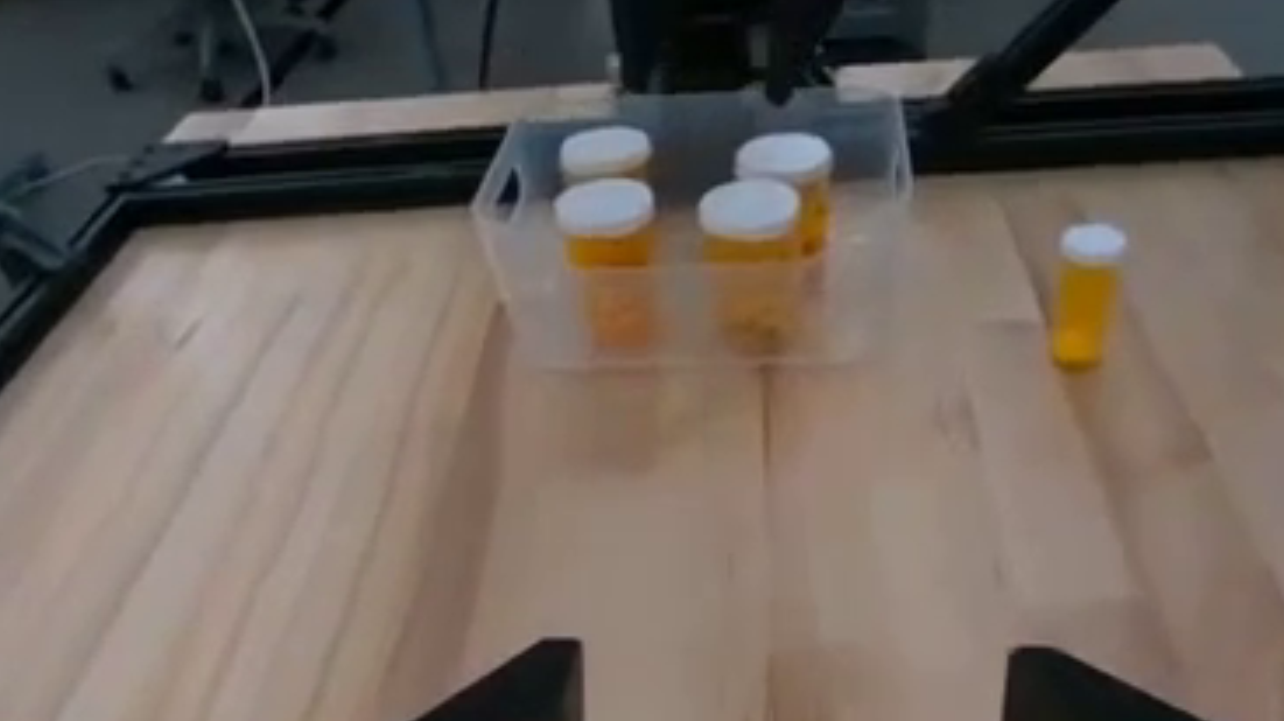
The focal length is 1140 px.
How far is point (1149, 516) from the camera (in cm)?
43.6
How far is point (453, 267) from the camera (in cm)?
62.2
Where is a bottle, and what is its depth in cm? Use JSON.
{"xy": [1096, 243], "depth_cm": 48.4}
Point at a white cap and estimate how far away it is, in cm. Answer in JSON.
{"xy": [607, 208], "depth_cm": 50.5}
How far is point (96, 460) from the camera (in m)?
0.505
